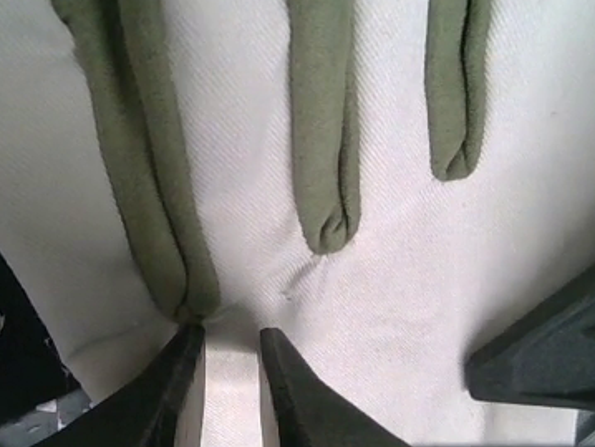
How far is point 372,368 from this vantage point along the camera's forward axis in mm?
166

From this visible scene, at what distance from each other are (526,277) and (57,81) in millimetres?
129

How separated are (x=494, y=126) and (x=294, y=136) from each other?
0.05m

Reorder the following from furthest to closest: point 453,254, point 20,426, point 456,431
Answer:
point 456,431 > point 453,254 > point 20,426

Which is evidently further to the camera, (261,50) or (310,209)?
(310,209)

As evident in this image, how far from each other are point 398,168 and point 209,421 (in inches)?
2.83

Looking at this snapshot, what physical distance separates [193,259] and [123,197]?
0.76 inches

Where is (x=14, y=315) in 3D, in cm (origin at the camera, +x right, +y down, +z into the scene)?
(-5.6, 1.8, 12.3)

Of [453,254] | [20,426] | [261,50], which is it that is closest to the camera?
[261,50]

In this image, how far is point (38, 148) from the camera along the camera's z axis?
0.10 m

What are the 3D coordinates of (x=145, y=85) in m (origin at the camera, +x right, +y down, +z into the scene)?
(-0.025, -0.022, 0.104)

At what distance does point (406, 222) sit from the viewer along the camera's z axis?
15.2cm

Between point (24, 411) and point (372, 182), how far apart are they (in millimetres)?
88

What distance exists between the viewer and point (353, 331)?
0.16m

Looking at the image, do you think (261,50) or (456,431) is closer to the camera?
(261,50)

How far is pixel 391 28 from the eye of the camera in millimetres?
121

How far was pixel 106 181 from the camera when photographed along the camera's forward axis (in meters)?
0.11

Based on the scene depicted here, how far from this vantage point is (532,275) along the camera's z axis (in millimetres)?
177

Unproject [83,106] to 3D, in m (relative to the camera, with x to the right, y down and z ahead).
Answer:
(-0.035, -0.019, 0.104)

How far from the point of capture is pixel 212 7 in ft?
0.33

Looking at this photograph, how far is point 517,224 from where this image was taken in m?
0.17

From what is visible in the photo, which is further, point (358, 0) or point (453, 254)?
point (453, 254)

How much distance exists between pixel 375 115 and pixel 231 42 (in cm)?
3.6
